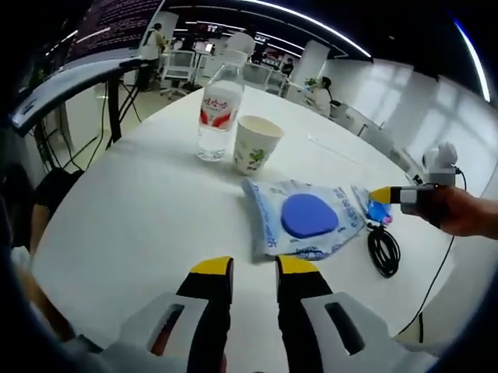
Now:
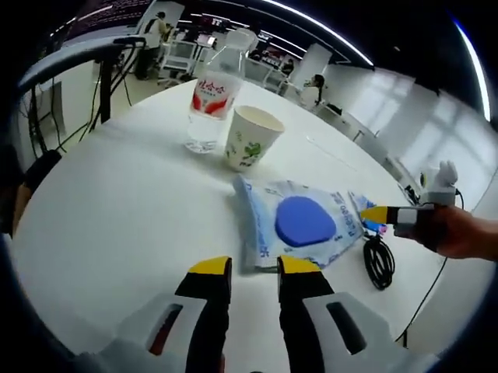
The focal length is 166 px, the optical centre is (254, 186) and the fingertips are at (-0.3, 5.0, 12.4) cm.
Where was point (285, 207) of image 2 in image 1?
[290, 204]
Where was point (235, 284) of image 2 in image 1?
[244, 275]
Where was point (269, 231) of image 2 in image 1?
[276, 225]
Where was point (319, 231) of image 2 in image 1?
[322, 224]
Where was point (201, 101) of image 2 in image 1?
[208, 116]
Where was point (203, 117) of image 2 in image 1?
[211, 130]
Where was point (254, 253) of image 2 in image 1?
[262, 243]
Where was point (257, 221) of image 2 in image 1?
[264, 217]
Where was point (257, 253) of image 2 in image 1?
[265, 244]
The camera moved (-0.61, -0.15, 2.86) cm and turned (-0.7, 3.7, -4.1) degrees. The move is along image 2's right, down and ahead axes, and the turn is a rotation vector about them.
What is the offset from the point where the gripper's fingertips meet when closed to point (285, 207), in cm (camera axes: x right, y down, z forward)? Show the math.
In image 1: (290, 204)
Lens distortion: small
With the camera's turn undone = (290, 204) rotated by (0.7, -3.7, 4.1) degrees = (278, 204)
Disparity in x = 278 - 285 = -7 px, too small to triangulate
Estimated depth ≈ 21.4 cm
Right of the camera = (x - centre x) × depth / focal length = (285 - 254) × 21.4 / 166 = 4.0 cm
Down from the camera = (y - centre y) × depth / focal length = (207 - 186) × 21.4 / 166 = 2.7 cm
From the fingertips = (right, down, depth) - fingertips = (4.0, 2.7, 21.4) - (-0.3, 5.0, 12.4) = (4.3, -2.3, 9.0) cm
Is that point where the fingertips would close? no
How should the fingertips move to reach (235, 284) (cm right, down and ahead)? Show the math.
In image 1: (244, 275)
Lens distortion: too large to triangulate
Estimated depth ≈ 13.1 cm
Right of the camera ≈ -1.7 cm
Down from the camera ≈ 8.9 cm
From the fingertips = (right, down, depth) - fingertips = (-1.7, 8.9, 13.1) - (-0.3, 5.0, 12.4) = (-1.4, 3.9, 0.7) cm
Is that point where the fingertips would close? no
